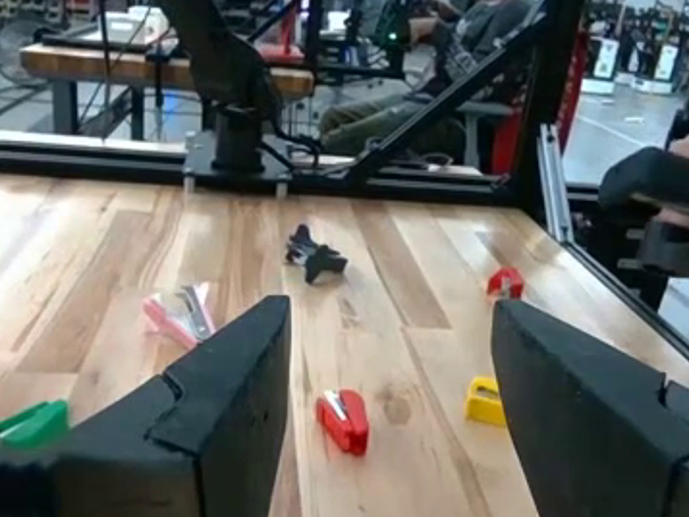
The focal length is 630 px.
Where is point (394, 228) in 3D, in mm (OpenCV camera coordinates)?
(55, -34, 695)

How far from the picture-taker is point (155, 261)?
550 millimetres

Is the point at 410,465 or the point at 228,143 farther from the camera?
the point at 228,143

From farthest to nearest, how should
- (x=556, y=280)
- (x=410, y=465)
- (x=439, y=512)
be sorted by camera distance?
(x=556, y=280) > (x=410, y=465) > (x=439, y=512)

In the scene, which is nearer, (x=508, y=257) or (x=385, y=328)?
(x=385, y=328)

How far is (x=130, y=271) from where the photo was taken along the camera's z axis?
52.9cm

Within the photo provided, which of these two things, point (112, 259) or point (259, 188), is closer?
point (112, 259)

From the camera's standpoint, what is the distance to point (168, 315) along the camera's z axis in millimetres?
441

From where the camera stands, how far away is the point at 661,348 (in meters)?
0.512

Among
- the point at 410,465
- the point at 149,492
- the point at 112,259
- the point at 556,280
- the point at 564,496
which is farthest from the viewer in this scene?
the point at 556,280

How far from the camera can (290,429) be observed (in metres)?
0.371

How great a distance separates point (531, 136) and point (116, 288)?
0.527m

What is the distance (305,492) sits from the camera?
1.077 ft

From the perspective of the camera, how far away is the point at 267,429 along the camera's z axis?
0.088m

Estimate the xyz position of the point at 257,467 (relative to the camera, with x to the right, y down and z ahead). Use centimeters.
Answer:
(-1.1, 2.7, 8.3)

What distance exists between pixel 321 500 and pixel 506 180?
1.909 ft

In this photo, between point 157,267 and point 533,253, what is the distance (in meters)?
0.390

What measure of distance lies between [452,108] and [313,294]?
0.344 meters

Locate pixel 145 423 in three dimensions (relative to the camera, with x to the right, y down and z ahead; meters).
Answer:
(-0.020, 0.017, 0.065)

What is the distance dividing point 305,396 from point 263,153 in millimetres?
448

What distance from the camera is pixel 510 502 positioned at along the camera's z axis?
33.8 centimetres

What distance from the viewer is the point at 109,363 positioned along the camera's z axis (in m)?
0.409

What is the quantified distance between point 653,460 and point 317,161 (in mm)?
741
